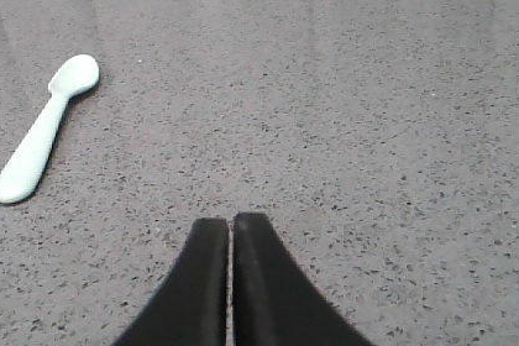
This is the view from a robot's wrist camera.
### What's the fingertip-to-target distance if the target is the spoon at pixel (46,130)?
26.0 cm

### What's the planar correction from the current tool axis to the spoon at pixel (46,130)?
left 10.0 cm, then down 7.5 cm

